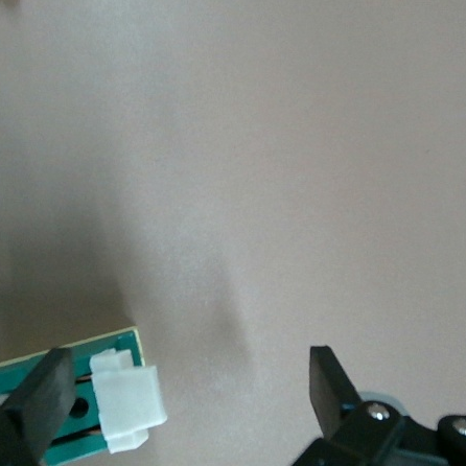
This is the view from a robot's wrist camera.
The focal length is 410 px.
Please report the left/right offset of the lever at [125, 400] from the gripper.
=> left by 26 mm
